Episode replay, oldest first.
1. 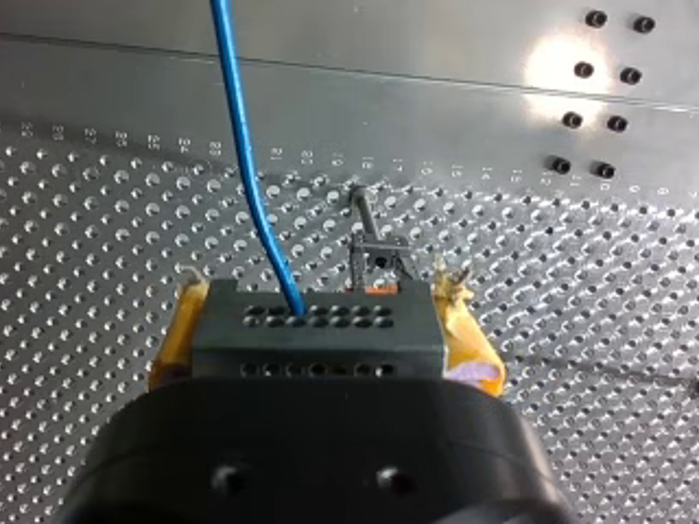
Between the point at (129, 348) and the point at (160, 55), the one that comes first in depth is the point at (160, 55).
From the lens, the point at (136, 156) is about 42.1 cm away.
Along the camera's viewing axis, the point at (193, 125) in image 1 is 41.7 cm out.
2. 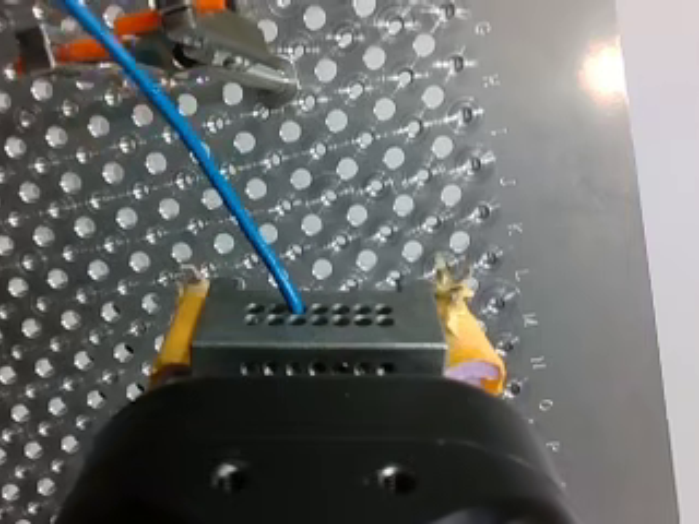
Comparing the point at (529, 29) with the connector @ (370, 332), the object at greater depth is the point at (529, 29).
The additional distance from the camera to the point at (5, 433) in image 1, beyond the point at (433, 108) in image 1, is 6.7 cm.
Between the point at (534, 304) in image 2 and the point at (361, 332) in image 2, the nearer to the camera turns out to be the point at (361, 332) in image 2.
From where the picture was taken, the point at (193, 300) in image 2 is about 12.7 cm away.
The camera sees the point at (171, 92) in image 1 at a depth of 40.8 cm.
